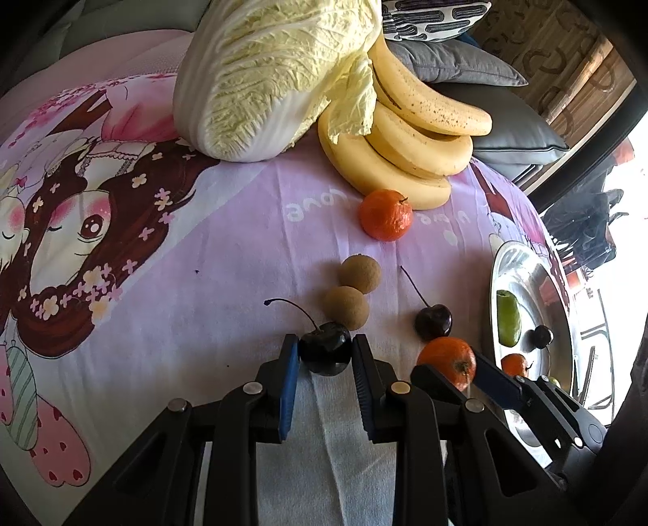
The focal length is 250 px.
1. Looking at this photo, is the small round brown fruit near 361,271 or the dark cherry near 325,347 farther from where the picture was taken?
the small round brown fruit
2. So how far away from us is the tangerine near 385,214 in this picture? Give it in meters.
0.165 meters
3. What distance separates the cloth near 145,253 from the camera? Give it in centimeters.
12.2 centimeters
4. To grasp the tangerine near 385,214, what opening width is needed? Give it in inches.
1.5 inches
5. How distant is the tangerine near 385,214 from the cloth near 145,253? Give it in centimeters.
16.0 centimeters
